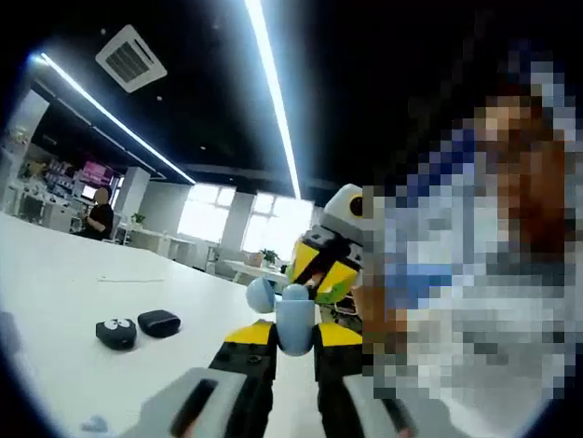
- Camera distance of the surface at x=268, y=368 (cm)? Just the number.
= 6.2
